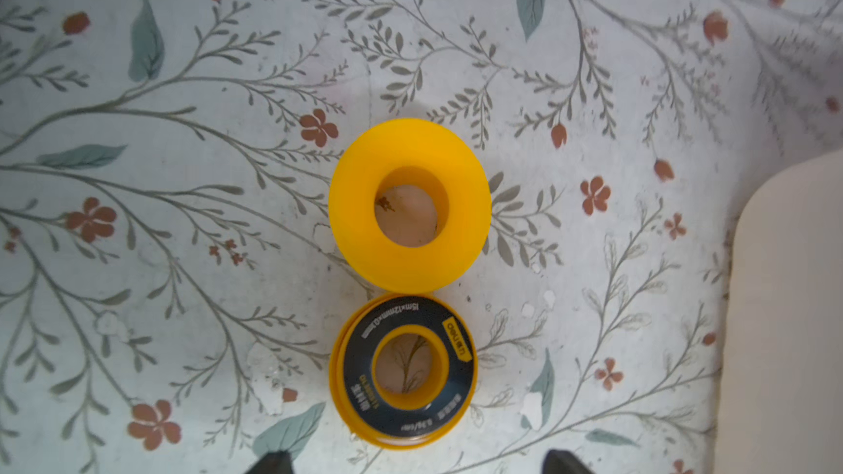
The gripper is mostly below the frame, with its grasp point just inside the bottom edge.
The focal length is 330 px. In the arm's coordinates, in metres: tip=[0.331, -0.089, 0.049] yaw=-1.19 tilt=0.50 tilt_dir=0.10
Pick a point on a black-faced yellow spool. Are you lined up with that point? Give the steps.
Black-faced yellow spool: at (456, 369)
Spot straight below the gripper: (415, 430)
Offset right in the picture ≈ 0.015 m
Offset up in the picture ≈ 0.021 m
Picture right, in the arm's axes = (cos(yaw), sin(yaw)) = (cos(-1.19), sin(-1.19)) = (0.372, -0.928)
Picture up, in the arm's axes = (-sin(yaw), cos(yaw)) = (0.928, 0.372)
Move = offset right * picture right + offset up * picture up = 0.015 * (0.372, -0.928) + 0.021 * (0.928, 0.372) = (0.025, -0.006) m
Goal = tip + move = (0.331, -0.089) + (0.025, -0.006) = (0.356, -0.095) m
Distance to move = sqrt(0.025^2 + (-0.006)^2) = 0.026 m
Lined up (within 0.02 m)? 0.026 >= 0.02, so no
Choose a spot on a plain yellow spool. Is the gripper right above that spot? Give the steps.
Plain yellow spool: at (462, 207)
Spot straight below the gripper: (415, 430)
Offset right in the picture ≈ 0.016 m
Offset up in the picture ≈ 0.078 m
Picture right, in the arm's axes = (cos(yaw), sin(yaw)) = (cos(-1.19), sin(-1.19)) = (0.372, -0.928)
Picture up, in the arm's axes = (-sin(yaw), cos(yaw)) = (0.928, 0.372)
Move = offset right * picture right + offset up * picture up = 0.016 * (0.372, -0.928) + 0.078 * (0.928, 0.372) = (0.078, 0.014) m
Goal = tip + move = (0.331, -0.089) + (0.078, 0.014) = (0.409, -0.075) m
Distance to move = sqrt(0.078^2 + 0.014^2) = 0.079 m
Lined up (within 0.02 m)? 0.079 >= 0.02, so no
